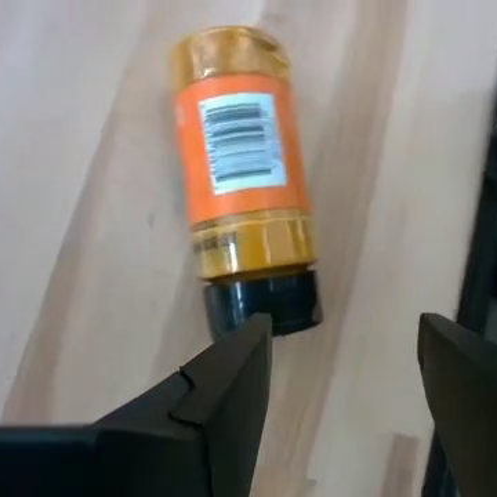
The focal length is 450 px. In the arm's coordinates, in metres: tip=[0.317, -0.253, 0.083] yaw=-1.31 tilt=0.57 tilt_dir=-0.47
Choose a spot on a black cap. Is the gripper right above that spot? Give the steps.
Black cap: pixel (264, 300)
Going straight down, the gripper lands at: (280, 317)
Gap right in the picture ≈ -0.005 m
Gap up in the picture ≈ 0.007 m
Picture right, in the arm's axes = (cos(yaw), sin(yaw)) = (cos(-1.31), sin(-1.31)) = (0.258, -0.966)
Picture up, in the arm's axes = (-sin(yaw), cos(yaw)) = (0.966, 0.258)
Move = gap right × picture right + gap up × picture up = -0.005 × (0.258, -0.966) + 0.007 × (0.966, 0.258) = (0.005, 0.007) m
New position = tip + move = (0.317, -0.253) + (0.005, 0.007) = (0.322, -0.246) m
Distance to move = √(0.005² + 0.007²) = 0.009 m
Lined up (within 0.02 m)? 0.009 < 0.02, so yes
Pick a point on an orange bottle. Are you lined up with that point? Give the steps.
Orange bottle: pixel (242, 152)
Going straight down, the gripper lands at: (280, 317)
Gap right in the picture ≈ -0.014 m
Gap up in the picture ≈ 0.057 m
Picture right, in the arm's axes = (cos(yaw), sin(yaw)) = (cos(-1.31), sin(-1.31)) = (0.258, -0.966)
Picture up, in the arm's axes = (-sin(yaw), cos(yaw)) = (0.966, 0.258)
Move = gap right × picture right + gap up × picture up = -0.014 × (0.258, -0.966) + 0.057 × (0.966, 0.258) = (0.051, 0.028) m
New position = tip + move = (0.317, -0.253) + (0.051, 0.028) = (0.368, -0.225) m
Distance to move = √(0.051² + 0.028²) = 0.058 m
Lined up (within 0.02 m)? 0.058 ≥ 0.02, so no
